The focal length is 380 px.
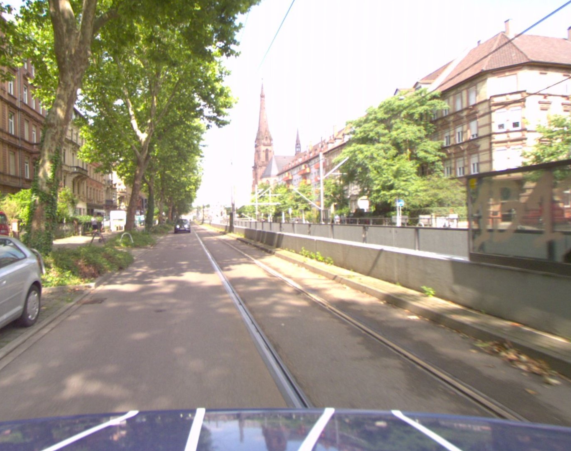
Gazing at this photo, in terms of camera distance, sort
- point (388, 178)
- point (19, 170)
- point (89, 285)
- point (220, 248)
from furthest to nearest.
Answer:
point (388, 178), point (19, 170), point (220, 248), point (89, 285)

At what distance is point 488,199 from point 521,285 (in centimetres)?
113

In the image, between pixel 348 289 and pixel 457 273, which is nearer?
pixel 457 273

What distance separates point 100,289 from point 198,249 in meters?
9.19

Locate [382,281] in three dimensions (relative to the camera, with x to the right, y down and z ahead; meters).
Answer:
(1.78, 1.10, 8.22)

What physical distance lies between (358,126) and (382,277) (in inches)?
1898

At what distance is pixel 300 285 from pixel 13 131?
34269 millimetres

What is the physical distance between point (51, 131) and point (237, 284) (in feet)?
19.3

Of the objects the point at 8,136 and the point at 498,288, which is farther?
the point at 8,136

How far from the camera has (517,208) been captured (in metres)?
5.10

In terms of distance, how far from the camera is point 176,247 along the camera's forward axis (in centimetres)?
2145

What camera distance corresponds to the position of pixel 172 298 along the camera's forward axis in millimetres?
7719

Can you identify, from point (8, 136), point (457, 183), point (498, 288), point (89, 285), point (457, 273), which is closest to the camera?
point (498, 288)

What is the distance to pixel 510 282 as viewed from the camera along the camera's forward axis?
209 inches

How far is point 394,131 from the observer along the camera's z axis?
4938 cm

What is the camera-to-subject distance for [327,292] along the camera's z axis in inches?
335

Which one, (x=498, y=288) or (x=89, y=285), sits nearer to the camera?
(x=498, y=288)

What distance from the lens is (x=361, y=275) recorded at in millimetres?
9146

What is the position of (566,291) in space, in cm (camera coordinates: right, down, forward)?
(273, 66, 461)

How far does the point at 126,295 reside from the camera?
8126mm

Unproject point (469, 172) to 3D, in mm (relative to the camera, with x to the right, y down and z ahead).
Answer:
(19096, -5749, 46899)

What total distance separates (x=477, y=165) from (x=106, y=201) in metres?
57.6

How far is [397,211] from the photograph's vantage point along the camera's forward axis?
5022cm
